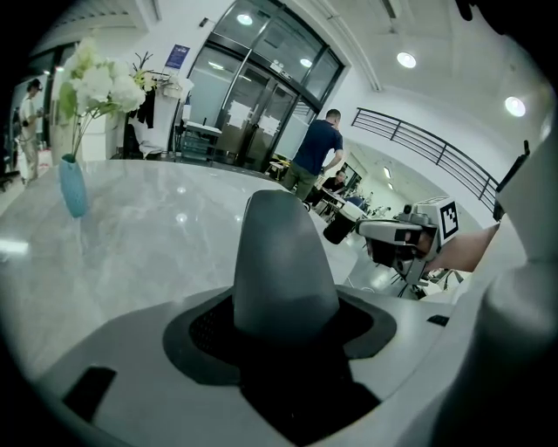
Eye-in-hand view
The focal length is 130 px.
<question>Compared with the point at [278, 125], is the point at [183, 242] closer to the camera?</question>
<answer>yes</answer>
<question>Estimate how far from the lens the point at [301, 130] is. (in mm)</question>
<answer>3290 mm</answer>
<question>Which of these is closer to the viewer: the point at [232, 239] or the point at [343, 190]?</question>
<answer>the point at [232, 239]</answer>
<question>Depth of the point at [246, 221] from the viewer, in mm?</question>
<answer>112 mm</answer>
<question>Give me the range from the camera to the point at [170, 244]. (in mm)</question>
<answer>184 mm</answer>
